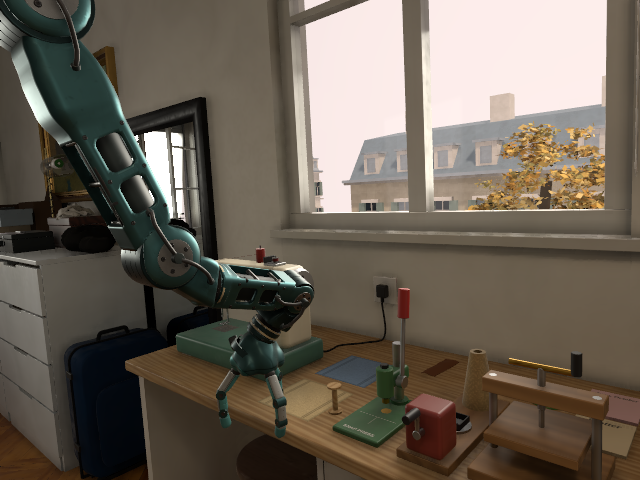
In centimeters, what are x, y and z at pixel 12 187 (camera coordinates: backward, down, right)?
(-377.9, -43.1, -252.4)

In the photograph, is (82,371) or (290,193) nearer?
(290,193)

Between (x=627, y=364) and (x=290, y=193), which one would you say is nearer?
(x=627, y=364)

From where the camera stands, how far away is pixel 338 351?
1.375 m

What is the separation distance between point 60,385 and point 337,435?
175.2cm

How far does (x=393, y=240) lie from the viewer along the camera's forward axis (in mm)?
1371

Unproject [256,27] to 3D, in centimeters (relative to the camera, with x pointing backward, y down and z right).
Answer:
(-169.4, -78.2, -23.4)

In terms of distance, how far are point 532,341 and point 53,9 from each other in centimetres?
117.9

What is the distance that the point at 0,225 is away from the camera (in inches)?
107.59

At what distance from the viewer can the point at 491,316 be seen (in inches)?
48.44

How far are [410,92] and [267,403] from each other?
37.57 inches

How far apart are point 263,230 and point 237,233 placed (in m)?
0.163

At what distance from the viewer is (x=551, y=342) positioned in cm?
113.7

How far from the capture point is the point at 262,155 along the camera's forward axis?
5.744ft

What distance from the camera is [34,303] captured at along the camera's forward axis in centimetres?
210.6

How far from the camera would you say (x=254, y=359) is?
812 mm

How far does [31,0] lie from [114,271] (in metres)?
1.972

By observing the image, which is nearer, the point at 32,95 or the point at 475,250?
the point at 32,95

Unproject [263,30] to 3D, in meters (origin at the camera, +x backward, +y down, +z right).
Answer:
(-1.672, -0.761, -0.205)

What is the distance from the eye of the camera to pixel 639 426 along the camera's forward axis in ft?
2.883

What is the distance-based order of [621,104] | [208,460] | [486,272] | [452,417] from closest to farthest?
[452,417] < [621,104] < [486,272] < [208,460]

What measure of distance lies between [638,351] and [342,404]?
2.184 feet

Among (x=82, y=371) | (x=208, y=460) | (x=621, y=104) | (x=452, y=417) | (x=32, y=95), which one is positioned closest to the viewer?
(x=32, y=95)
